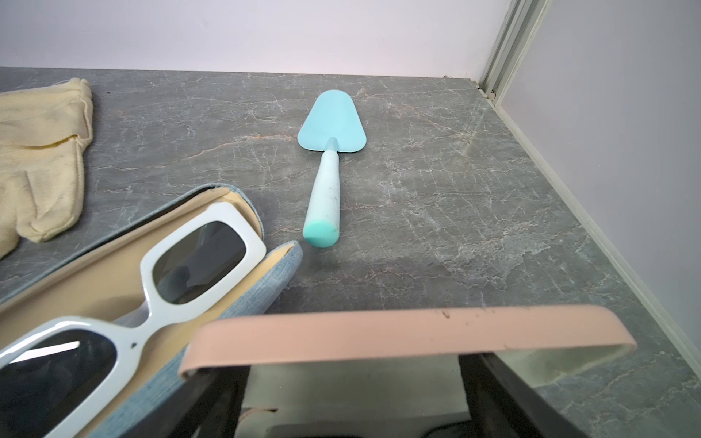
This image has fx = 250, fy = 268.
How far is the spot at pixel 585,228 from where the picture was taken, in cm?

22.3 centimeters.

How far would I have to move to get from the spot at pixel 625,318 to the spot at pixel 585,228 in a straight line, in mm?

78 millimeters.

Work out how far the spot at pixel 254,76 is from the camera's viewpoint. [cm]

37.8 centimeters.

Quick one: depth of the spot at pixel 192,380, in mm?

70 millimeters.

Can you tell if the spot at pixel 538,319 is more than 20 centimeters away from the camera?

No.

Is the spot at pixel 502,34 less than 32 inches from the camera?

Yes.

